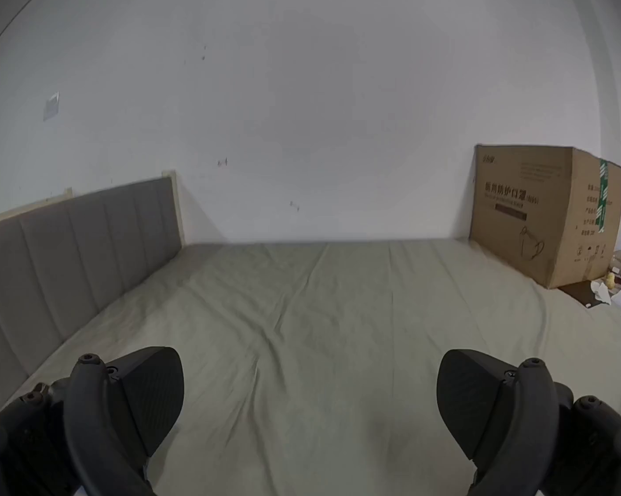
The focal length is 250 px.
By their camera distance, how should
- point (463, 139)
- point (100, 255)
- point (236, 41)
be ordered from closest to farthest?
point (100, 255), point (236, 41), point (463, 139)

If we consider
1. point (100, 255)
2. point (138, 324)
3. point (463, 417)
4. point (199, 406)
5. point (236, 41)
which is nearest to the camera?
point (463, 417)

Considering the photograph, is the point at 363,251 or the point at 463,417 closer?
the point at 463,417

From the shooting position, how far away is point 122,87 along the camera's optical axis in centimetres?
90.4

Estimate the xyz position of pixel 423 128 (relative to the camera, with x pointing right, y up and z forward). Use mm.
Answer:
(531, 550, 1001)

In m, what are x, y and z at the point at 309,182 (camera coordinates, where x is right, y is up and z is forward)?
(-0.003, 0.293, 1.100)

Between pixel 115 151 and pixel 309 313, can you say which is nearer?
pixel 309 313

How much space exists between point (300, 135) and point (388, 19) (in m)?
0.751

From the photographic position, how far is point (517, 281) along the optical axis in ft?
2.221

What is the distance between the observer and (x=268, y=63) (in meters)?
0.907

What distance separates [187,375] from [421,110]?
1292 millimetres

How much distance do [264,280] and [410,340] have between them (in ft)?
1.579

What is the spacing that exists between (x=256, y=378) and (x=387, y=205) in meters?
0.959

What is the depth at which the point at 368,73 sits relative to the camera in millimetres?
919

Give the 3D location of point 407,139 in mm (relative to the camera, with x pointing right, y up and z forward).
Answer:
(446, 493, 1023)

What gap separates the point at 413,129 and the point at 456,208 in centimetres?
46.1

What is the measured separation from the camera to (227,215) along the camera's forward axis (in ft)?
3.790

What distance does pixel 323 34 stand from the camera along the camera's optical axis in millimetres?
853

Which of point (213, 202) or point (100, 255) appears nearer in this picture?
point (100, 255)

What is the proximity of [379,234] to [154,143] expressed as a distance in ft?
3.993

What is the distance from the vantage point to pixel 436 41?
830mm

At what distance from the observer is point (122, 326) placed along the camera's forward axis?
52.3cm

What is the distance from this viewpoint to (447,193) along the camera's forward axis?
3.630 feet
